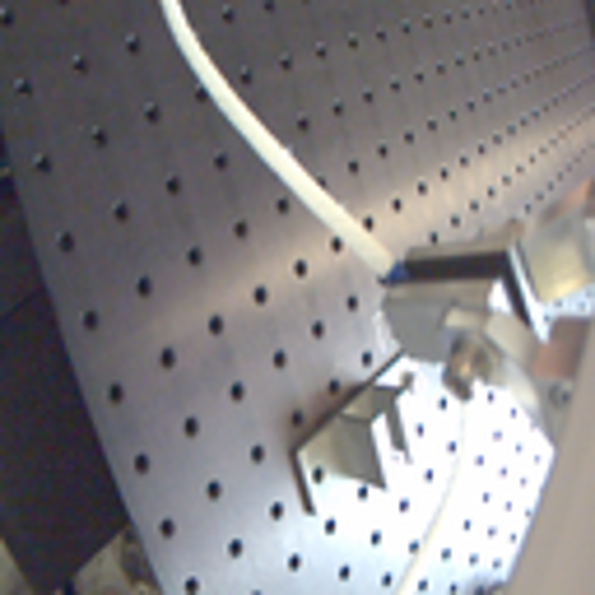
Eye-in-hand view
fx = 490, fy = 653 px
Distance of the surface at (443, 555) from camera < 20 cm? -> no
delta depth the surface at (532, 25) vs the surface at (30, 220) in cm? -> 21.5 cm
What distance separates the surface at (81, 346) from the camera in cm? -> 17.6 cm
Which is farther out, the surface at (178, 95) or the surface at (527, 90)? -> the surface at (527, 90)
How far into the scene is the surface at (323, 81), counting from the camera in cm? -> 24.3 cm
